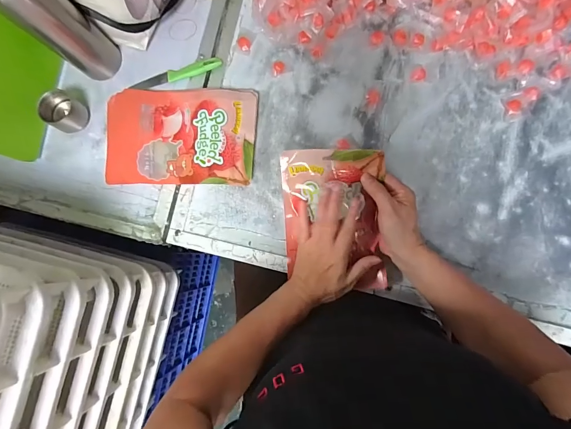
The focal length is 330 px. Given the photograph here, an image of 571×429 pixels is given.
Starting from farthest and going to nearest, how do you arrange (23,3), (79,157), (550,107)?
(79,157) > (550,107) > (23,3)

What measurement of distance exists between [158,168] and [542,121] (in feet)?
2.070

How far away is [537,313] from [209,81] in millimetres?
645

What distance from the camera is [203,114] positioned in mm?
550

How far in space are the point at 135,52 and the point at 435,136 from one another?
55.3 centimetres

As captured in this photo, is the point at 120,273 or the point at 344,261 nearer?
the point at 344,261

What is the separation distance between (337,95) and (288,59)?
0.110 metres

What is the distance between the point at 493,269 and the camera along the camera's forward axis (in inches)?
19.53

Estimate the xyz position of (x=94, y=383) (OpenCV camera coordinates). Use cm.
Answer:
(-31.2, 27.6, 53.3)

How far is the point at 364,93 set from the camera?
1.772 feet

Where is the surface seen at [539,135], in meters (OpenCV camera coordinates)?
(0.397, -0.124, 0.510)

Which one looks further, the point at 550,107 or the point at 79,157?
the point at 79,157

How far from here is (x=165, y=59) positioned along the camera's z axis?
59.8cm

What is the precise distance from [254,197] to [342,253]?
0.600ft

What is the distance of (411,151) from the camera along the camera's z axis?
525 millimetres

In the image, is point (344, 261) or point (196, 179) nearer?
point (344, 261)

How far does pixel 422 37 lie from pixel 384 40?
5.9 centimetres

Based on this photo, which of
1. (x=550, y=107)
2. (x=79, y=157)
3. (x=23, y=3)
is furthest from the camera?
(x=79, y=157)

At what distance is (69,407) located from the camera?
471 millimetres

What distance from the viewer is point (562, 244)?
19.12 inches

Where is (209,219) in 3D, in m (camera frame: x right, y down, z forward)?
(-0.131, 0.008, 0.560)

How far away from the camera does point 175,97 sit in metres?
0.566

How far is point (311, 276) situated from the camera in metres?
0.470
